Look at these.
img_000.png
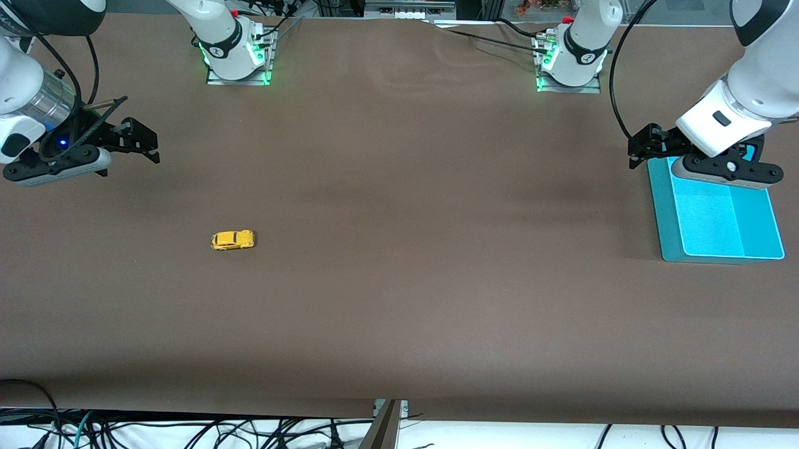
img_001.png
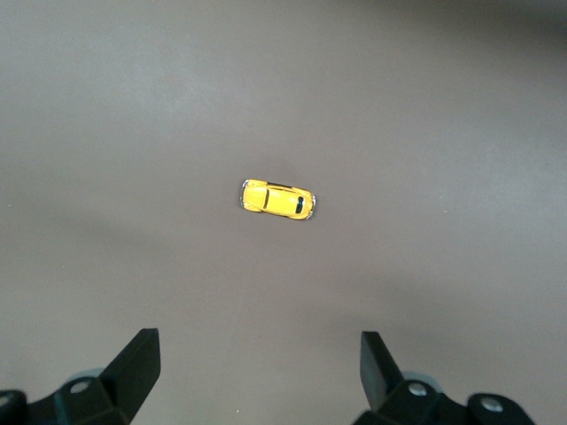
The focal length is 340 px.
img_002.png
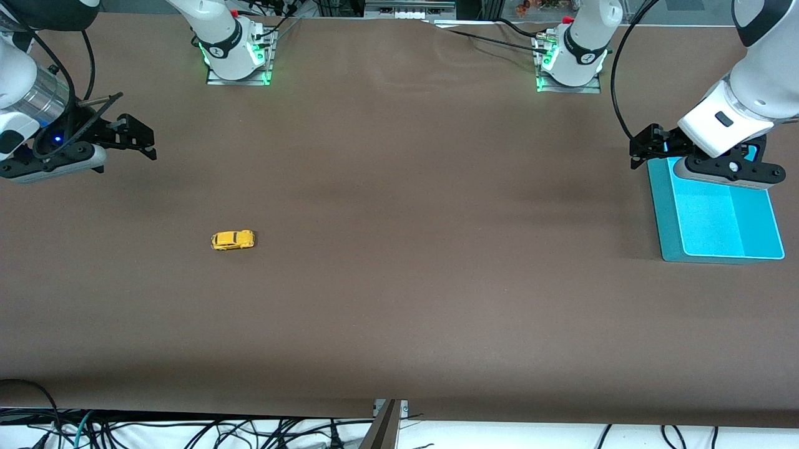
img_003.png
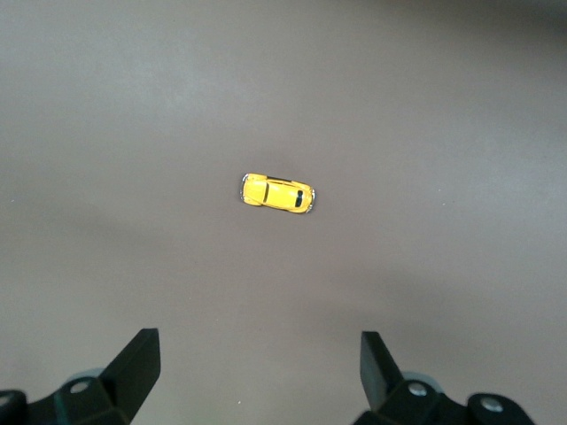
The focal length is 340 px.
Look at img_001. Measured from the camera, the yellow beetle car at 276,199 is 49.6 cm away.
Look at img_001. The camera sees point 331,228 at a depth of 53.5 cm.
